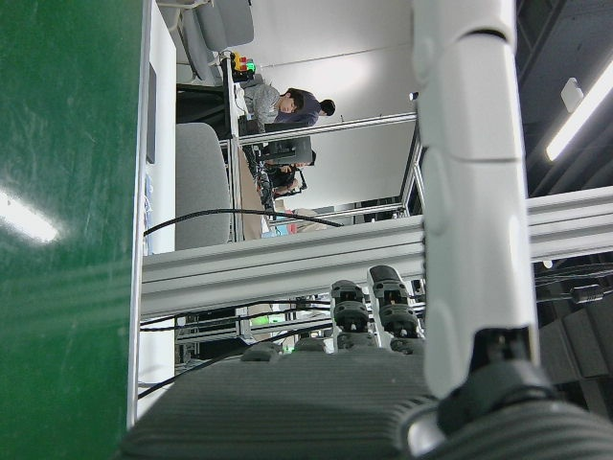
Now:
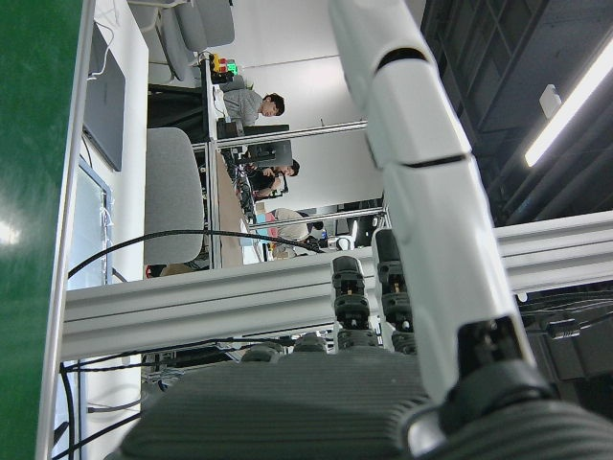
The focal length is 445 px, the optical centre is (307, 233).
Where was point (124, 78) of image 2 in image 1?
[156, 74]
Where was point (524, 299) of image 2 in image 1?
[549, 266]
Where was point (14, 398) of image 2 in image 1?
[115, 326]
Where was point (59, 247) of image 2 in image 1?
[139, 208]
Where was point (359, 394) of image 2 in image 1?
on the gripper
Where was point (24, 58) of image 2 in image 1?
[109, 42]
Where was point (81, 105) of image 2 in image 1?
[148, 88]
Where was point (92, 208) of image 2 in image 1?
hidden
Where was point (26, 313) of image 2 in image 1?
[120, 258]
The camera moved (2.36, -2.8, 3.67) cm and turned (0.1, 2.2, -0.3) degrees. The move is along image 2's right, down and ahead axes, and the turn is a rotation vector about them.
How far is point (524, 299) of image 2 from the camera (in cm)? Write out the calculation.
Same point in image 1: (549, 266)
Lens distortion: small
Corrected for the turn = (549, 266) rotated by (-0.1, -2.2, 0.3) degrees = (527, 267)
Disparity in y = 267 - 299 = -32 px
Pixels from centre = 267 - 233 = 34 px
Depth = (focal length × move down - pixels from centre × move ahead) / disparity = (445 × (-2.8) - 34 × 3.67) / (-32) = (-1246 - 124.78) / (-32) = -1370.78 / (-32) = 42.8 cm
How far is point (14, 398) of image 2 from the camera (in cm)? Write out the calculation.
Same point in image 1: (115, 326)
Lens distortion: small
Corrected for the turn = (115, 326) rotated by (-0.1, -2.2, 0.3) degrees = (94, 327)
Disparity in x = 94 - 14 = 80 px
Pixels from centre = 94 - 307 = -213 px
Depth = (focal length × move right - pixels from centre × move ahead) / disparity = (445 × 2.36 - (-213) × 3.67) / 80 = (1050.2 - (-781.71)) / 80 = 1831.91 / 80 = 22.9 cm
